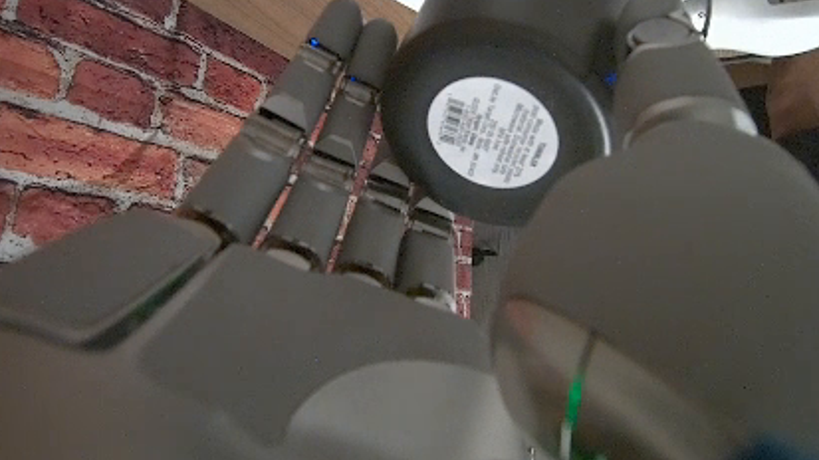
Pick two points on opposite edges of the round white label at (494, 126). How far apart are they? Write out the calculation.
True span ≈ 2.7 cm
Opposite edges: (476, 183), (509, 83)
Span in the image = sqrt((509 - 476)^2 + (183 - 83)^2) = 105 px
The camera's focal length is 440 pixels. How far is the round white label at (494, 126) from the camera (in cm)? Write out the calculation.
Distance from the camera = focal length * true span / span in the image = 440 * 2.7 / 105 = 11.3 cm
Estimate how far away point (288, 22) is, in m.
0.65
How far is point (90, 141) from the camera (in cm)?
48.7
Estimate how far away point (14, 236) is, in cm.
42.2
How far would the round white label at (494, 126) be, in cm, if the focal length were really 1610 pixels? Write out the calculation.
Distance from the camera = focal length * true span / span in the image = 1610 * 2.7 / 105 = 41.4 cm
